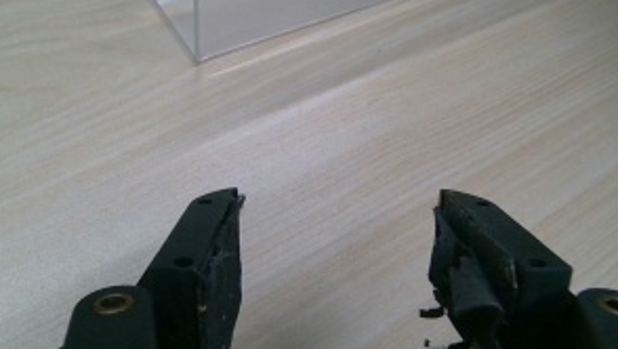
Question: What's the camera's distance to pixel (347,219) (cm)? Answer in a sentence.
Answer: It's about 15.7cm away.

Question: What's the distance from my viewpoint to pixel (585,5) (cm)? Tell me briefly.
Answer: About 25.4cm from the camera.

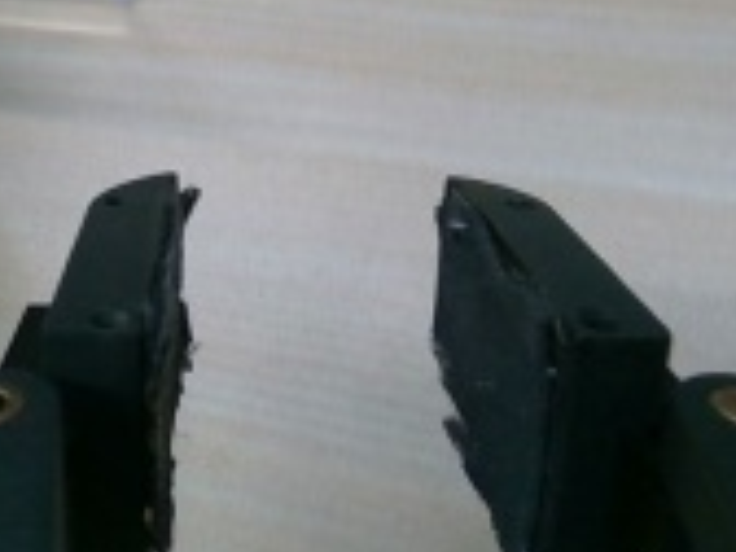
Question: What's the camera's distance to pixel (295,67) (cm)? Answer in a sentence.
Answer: It's about 18.0cm away.

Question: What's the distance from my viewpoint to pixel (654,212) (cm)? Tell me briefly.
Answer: About 15.6cm from the camera.

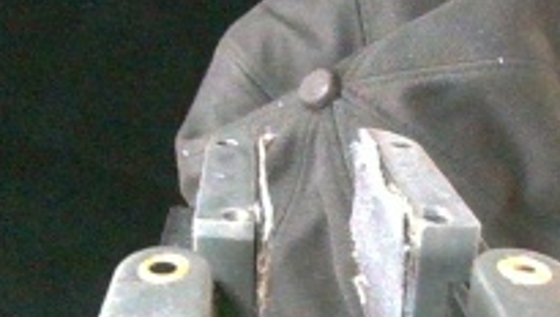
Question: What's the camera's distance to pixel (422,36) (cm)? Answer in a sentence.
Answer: It's about 23.0cm away.

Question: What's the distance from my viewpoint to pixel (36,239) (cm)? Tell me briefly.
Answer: About 129.2cm from the camera.

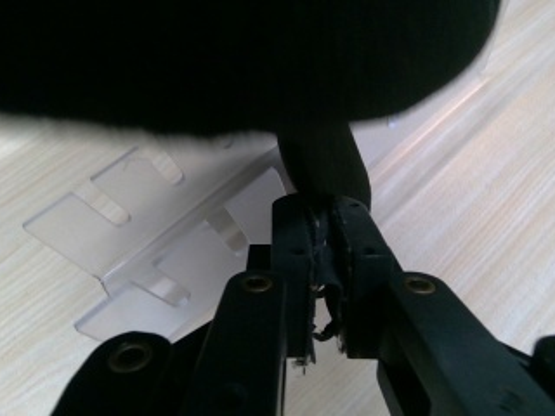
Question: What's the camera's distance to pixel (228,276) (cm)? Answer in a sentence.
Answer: It's about 20.3cm away.

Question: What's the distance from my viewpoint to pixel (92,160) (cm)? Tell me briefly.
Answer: About 29.8cm from the camera.

